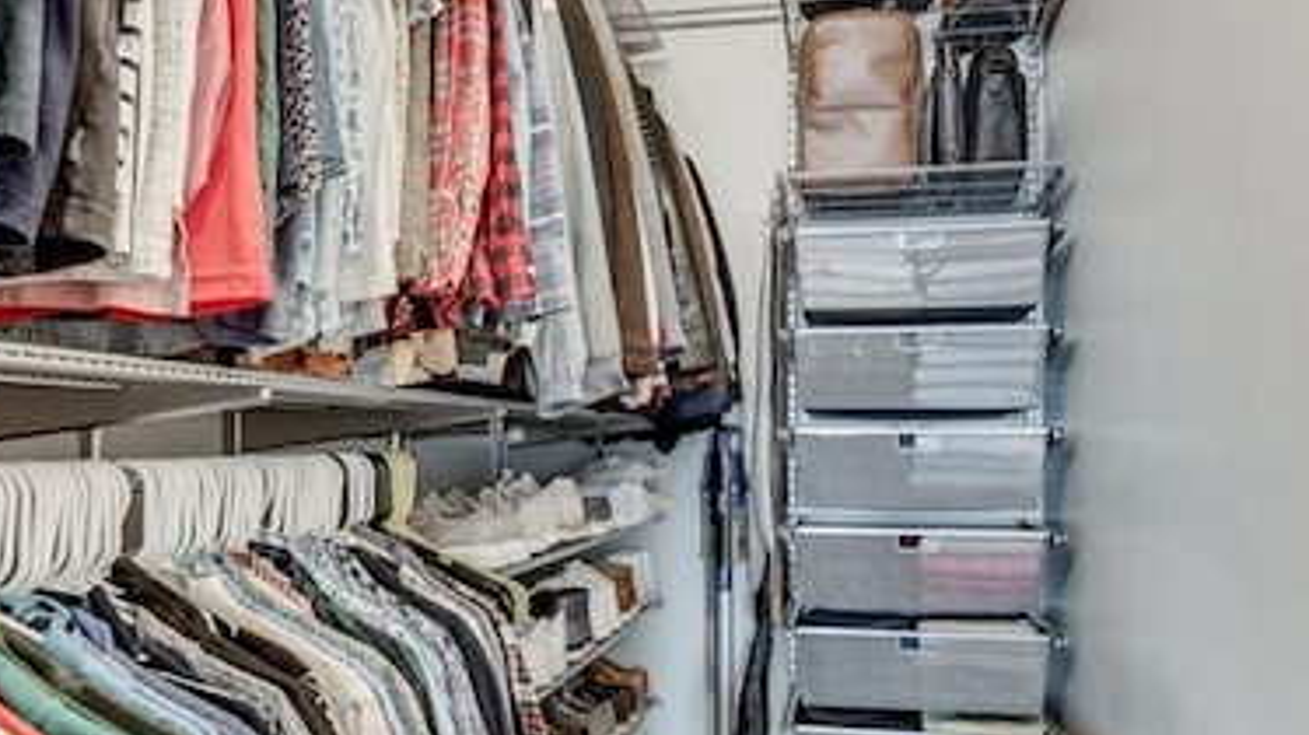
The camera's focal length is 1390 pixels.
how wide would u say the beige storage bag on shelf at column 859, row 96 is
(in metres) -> The estimated width of the beige storage bag on shelf at column 859, row 96 is 0.321 m.
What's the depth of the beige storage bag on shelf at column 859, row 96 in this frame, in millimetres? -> Relative to the camera, the beige storage bag on shelf at column 859, row 96 sits at a depth of 2624 mm.
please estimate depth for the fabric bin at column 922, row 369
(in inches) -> From the lens, the fabric bin at column 922, row 369 is about 100.4 in away.
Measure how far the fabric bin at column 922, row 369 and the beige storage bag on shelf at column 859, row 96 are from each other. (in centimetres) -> The vector from the fabric bin at column 922, row 369 to the beige storage bag on shelf at column 859, row 96 has a length of 53.6 cm.
